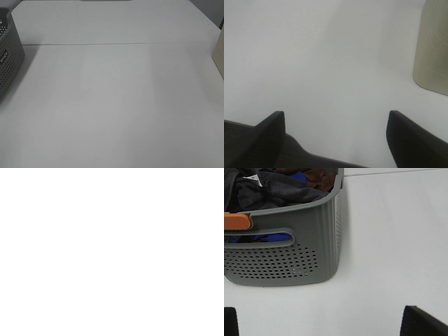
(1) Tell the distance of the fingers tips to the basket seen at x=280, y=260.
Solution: About 26.1 cm
